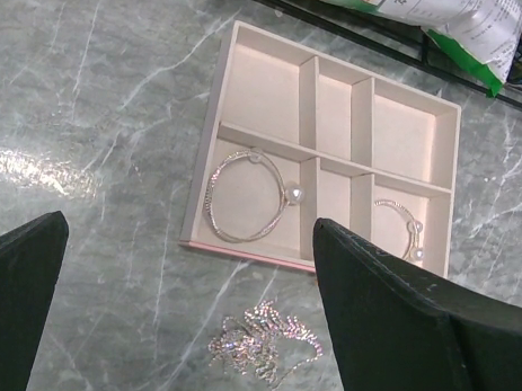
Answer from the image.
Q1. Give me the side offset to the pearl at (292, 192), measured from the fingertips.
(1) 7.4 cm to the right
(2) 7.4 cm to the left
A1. (1) 7.4 cm to the right

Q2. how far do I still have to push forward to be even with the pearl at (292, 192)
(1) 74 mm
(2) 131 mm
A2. (2) 131 mm

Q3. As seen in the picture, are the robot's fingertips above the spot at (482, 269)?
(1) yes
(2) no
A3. (1) yes

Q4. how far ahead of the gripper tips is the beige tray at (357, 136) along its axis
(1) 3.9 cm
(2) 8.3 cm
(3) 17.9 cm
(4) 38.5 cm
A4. (3) 17.9 cm

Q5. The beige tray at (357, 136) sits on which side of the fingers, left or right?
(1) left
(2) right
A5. (2) right

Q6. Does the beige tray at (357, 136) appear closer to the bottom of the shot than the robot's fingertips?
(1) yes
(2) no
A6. (2) no

